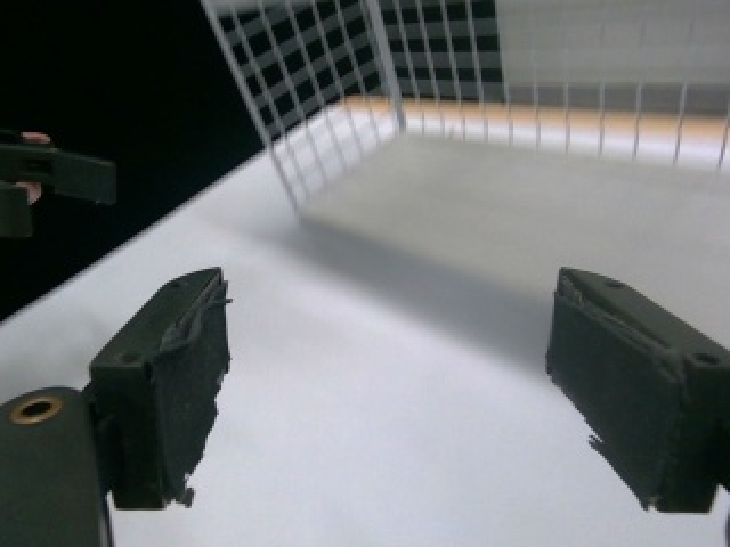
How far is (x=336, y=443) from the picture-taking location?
27.7 centimetres

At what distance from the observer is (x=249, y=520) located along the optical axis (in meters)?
0.256

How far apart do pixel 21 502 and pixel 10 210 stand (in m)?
0.201

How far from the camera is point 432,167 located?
1.485ft

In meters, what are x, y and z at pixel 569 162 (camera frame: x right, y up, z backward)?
(0.162, 0.088, -0.399)

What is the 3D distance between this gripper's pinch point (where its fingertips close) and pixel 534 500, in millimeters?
165

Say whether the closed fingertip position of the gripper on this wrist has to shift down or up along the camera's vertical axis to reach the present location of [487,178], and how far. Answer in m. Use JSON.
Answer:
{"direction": "up", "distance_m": 0.085}

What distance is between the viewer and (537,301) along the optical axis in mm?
306

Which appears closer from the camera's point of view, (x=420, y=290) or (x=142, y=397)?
(x=142, y=397)

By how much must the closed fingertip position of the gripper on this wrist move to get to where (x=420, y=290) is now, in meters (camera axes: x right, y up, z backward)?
(0.034, -0.006, -0.234)

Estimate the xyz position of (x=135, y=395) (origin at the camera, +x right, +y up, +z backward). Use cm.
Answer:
(-3.1, -1.6, -6.5)

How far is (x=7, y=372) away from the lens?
1.351 ft

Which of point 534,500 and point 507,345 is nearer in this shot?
point 534,500

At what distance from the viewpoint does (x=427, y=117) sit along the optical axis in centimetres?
53.3

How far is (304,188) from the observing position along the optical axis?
49.8cm

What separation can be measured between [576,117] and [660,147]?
0.288ft

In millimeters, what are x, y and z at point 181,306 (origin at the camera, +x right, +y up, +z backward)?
(-31, -6, -81)

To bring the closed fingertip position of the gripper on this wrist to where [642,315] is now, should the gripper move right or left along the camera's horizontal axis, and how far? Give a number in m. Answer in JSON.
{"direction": "right", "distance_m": 0.039}

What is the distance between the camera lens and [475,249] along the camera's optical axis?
354 millimetres

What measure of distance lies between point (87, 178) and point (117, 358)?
0.821ft

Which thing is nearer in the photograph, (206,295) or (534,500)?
(206,295)

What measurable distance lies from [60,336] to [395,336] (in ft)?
1.018

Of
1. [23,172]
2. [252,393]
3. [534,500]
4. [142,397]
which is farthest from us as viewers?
[252,393]

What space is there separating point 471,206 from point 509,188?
0.115 ft

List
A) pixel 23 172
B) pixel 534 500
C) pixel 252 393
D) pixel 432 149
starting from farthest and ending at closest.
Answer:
1. pixel 432 149
2. pixel 252 393
3. pixel 23 172
4. pixel 534 500

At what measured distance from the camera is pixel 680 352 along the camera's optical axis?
6.9 cm
